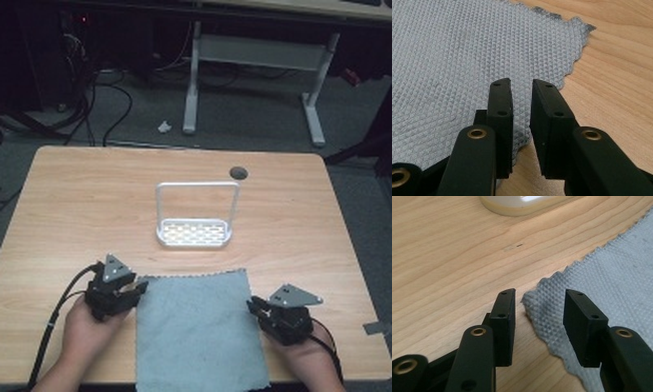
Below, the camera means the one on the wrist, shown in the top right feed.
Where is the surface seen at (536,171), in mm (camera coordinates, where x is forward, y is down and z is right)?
(115, 36, 7)

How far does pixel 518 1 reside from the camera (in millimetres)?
174

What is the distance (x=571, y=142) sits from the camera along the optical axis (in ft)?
0.230

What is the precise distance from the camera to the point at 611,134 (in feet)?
0.416

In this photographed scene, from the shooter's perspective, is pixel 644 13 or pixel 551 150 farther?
pixel 644 13

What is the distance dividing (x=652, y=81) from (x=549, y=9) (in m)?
0.085

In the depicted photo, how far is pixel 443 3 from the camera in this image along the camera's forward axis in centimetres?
16.6

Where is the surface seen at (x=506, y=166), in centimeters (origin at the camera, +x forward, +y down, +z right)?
(7.7, 2.3, -0.6)

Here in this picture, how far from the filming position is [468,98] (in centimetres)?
12.9

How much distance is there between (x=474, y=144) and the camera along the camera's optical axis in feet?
0.212

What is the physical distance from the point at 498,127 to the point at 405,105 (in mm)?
76

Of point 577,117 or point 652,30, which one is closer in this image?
point 577,117

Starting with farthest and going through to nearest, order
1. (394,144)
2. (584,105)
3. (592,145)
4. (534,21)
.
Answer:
(534,21) > (584,105) > (394,144) > (592,145)

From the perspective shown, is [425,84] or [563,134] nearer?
[563,134]

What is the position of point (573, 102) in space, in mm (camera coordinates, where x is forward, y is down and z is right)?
(134, 3, 29)

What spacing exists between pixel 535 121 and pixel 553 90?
0.047ft

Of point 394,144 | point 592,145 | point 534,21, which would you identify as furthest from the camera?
point 534,21

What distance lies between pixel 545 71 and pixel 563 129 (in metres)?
0.074

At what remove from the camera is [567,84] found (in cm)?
14.0

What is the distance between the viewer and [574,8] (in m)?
0.174

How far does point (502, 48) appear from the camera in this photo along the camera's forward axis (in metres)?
0.149

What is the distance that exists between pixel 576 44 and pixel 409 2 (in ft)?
0.416

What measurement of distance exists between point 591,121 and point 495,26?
0.292ft
